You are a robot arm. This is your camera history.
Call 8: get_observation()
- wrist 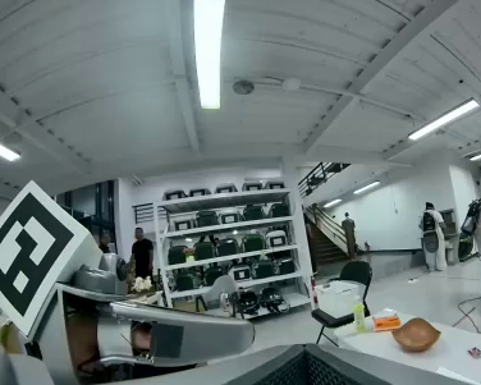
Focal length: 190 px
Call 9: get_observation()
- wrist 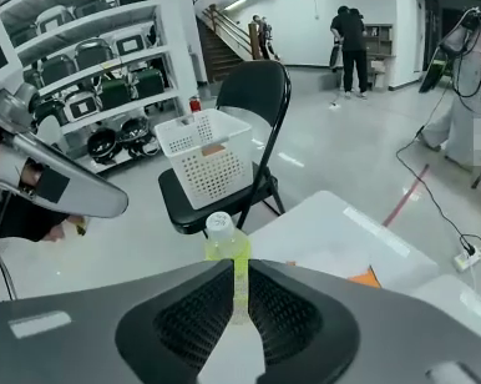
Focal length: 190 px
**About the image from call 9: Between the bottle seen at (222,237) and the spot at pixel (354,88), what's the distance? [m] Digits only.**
3.75

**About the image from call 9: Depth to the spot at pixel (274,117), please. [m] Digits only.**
0.50

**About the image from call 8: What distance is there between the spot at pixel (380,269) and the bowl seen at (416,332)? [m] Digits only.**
3.60

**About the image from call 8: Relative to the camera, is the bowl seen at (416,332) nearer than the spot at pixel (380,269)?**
Yes.

